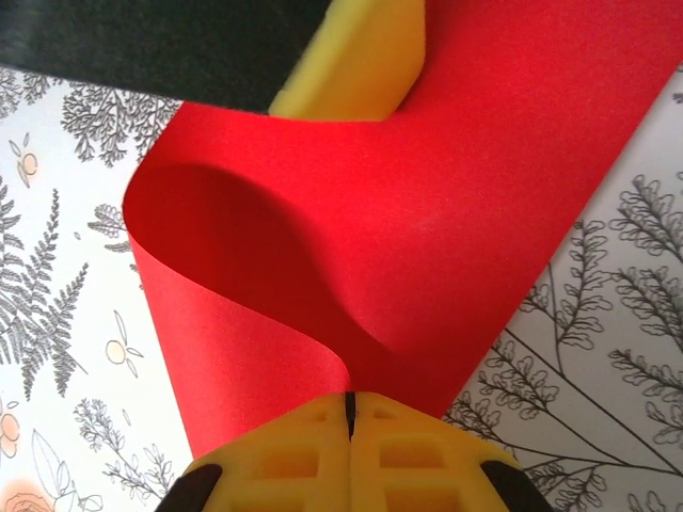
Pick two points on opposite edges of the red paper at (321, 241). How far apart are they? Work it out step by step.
Physical size: about 12.4 cm
Opposite edges: (146, 293), (618, 154)
Size in the image = sqrt((618 - 146)^2 + (293 - 154)^2) = 492 px
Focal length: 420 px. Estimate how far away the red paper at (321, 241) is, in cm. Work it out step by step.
Depth = focal length * physical size / size in the image = 420 * 12.4 / 492 = 10.6 cm
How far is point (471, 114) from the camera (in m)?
0.091
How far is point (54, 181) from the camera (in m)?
0.141
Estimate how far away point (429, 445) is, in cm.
7.0
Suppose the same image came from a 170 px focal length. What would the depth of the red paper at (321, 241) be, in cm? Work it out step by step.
Depth = focal length * physical size / size in the image = 170 * 12.4 / 492 = 4.3 cm
